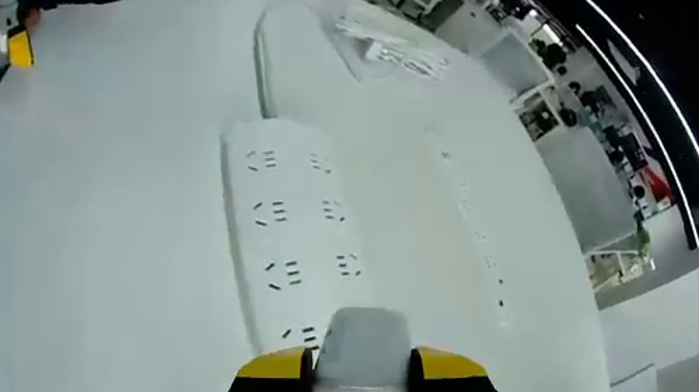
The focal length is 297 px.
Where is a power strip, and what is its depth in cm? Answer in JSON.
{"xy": [287, 230], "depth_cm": 19.4}
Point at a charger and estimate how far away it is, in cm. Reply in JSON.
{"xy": [362, 346], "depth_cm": 10.1}
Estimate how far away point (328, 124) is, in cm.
30.1
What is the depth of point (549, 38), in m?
3.044
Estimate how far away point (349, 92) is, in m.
0.347
